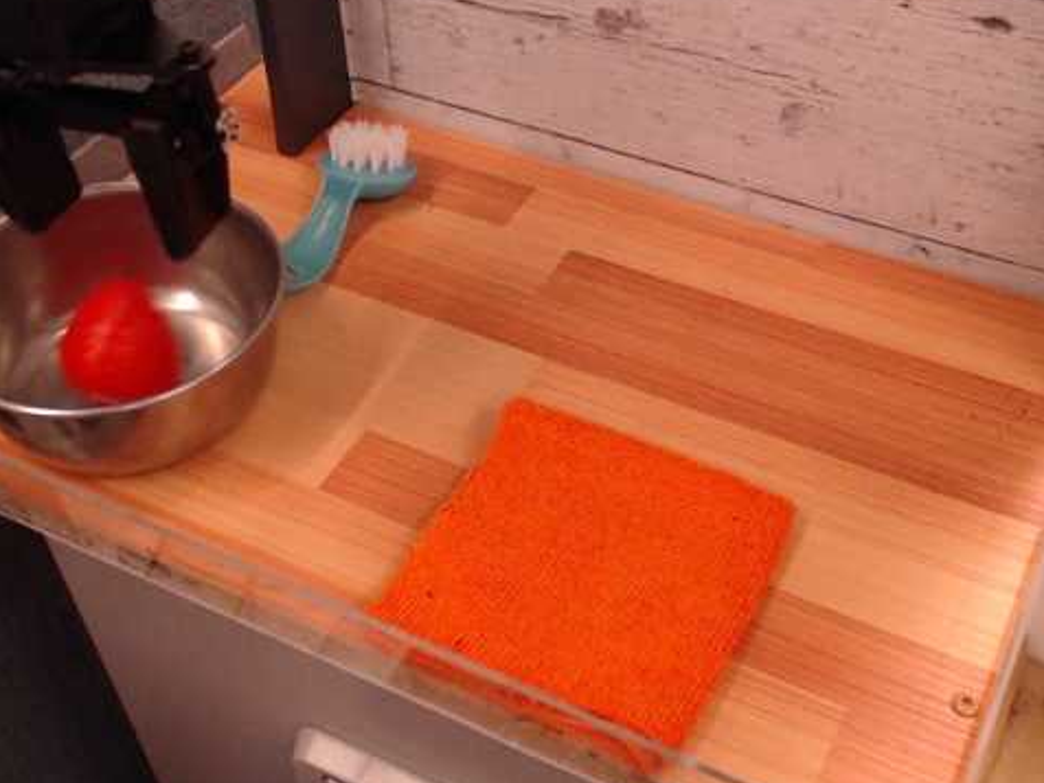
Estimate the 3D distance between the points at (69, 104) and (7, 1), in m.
0.037
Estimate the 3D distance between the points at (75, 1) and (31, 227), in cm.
8.8
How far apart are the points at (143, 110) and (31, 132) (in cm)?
6.4
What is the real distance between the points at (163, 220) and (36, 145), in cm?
5.8
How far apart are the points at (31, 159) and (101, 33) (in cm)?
6.2
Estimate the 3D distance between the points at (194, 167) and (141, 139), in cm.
1.8
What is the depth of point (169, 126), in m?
0.368
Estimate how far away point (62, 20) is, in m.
0.357
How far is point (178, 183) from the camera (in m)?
0.379
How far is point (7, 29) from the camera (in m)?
0.362
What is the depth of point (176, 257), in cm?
40.4
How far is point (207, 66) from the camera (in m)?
0.360
